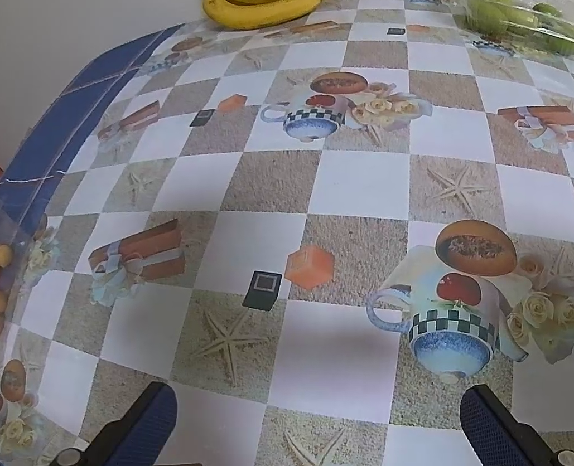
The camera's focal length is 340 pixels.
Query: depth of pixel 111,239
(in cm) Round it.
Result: Roughly 27 centimeters
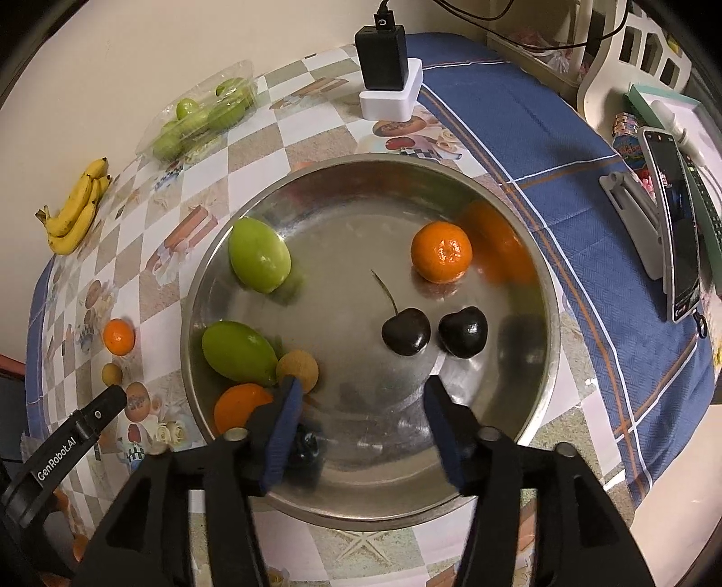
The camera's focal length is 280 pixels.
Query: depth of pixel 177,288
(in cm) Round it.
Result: Roughly 22 centimeters
